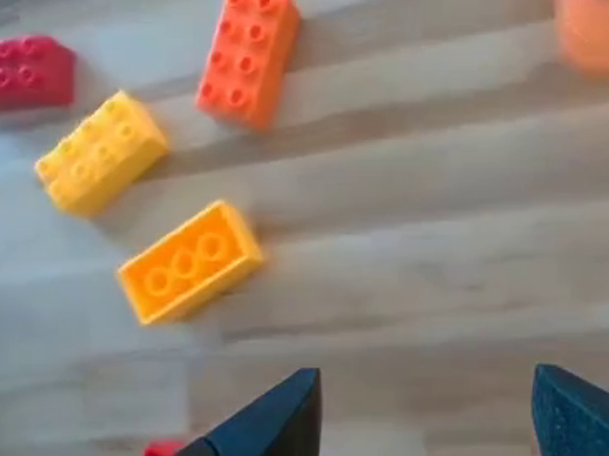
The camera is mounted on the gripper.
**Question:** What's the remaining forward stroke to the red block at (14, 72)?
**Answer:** 221 mm

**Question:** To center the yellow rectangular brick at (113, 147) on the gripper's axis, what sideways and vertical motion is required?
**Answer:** Left by 149 mm, up by 31 mm

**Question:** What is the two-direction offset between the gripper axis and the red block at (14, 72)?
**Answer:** Left by 213 mm, up by 68 mm

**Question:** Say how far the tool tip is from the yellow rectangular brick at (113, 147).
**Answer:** 243 mm

